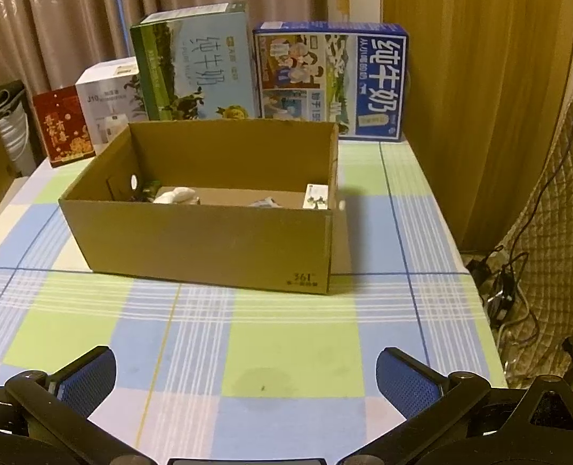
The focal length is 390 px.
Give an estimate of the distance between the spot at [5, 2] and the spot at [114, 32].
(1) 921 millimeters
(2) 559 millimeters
(2) 559 millimeters
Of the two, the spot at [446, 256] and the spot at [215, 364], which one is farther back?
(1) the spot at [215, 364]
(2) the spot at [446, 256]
(2) the spot at [446, 256]
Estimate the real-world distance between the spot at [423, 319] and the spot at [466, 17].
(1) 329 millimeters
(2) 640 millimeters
(2) 640 millimeters
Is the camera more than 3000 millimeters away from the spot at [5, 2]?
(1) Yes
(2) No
(2) No
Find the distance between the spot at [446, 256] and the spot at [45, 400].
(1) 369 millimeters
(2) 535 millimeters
(2) 535 millimeters
